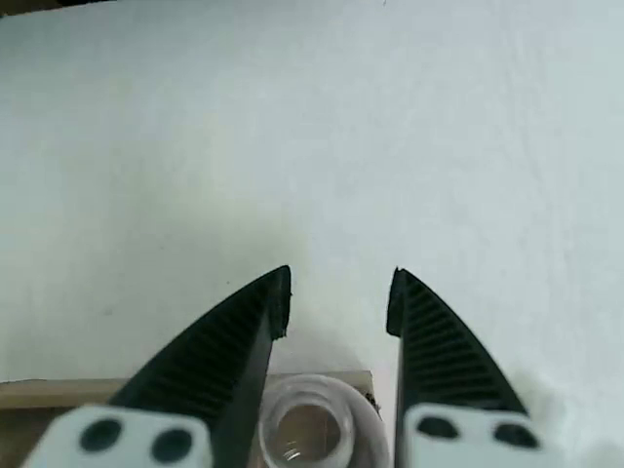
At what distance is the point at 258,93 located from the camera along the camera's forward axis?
245 mm

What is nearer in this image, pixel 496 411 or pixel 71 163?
pixel 496 411

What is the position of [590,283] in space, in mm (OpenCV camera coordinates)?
(120, 22, 198)

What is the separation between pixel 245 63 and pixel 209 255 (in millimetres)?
112

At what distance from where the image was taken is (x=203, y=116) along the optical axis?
0.806ft

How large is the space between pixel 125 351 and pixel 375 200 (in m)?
0.145

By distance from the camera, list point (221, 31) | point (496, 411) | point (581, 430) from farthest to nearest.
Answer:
1. point (221, 31)
2. point (581, 430)
3. point (496, 411)

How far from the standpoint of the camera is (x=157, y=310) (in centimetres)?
22.1

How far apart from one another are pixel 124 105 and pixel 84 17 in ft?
0.239

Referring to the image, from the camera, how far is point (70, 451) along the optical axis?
0.227 ft

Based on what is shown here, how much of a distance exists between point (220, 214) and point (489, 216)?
135 millimetres

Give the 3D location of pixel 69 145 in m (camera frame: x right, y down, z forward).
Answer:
(-0.144, -0.051, 0.252)

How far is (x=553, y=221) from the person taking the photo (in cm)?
20.7

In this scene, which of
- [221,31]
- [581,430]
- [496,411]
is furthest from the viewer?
[221,31]

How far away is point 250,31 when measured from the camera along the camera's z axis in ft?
0.839

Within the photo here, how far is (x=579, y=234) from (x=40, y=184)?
282mm

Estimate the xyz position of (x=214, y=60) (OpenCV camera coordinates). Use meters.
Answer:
(-0.062, -0.100, 0.254)

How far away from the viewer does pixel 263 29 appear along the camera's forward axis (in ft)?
0.837

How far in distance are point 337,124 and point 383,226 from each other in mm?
62

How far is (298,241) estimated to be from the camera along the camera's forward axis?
221 millimetres

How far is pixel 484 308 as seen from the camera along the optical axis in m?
0.201

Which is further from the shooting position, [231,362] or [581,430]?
[581,430]

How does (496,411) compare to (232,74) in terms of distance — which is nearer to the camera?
(496,411)
